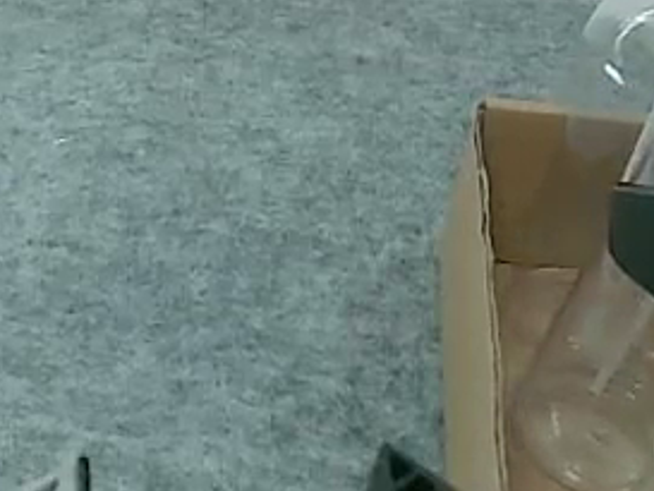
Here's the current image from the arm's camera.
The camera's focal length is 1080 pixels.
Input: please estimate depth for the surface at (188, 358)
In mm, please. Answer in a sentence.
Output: The distance from the camera to the surface at (188, 358) is 281 mm.
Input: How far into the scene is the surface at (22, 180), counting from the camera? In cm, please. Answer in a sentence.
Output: From where the picture was taken, the surface at (22, 180) is about 33 cm away.
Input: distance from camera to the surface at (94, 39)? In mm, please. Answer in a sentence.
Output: Looking through the camera, the surface at (94, 39) is about 394 mm away.
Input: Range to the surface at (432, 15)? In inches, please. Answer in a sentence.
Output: Looking through the camera, the surface at (432, 15) is about 17 in away.
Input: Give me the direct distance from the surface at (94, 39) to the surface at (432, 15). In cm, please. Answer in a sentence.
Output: In the real scene, the surface at (94, 39) and the surface at (432, 15) are separated by 13 cm, point to point.
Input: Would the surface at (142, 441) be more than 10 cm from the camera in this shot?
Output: yep
